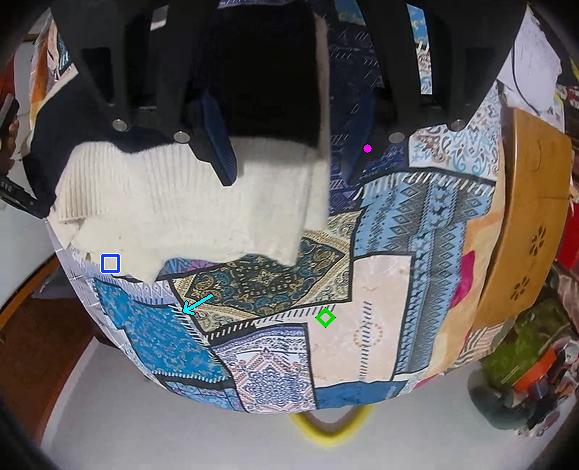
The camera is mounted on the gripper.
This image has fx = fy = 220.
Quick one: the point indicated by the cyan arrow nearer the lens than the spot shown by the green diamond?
Yes.
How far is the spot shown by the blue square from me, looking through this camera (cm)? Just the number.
21.4
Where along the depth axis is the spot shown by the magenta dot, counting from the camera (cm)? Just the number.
8.2
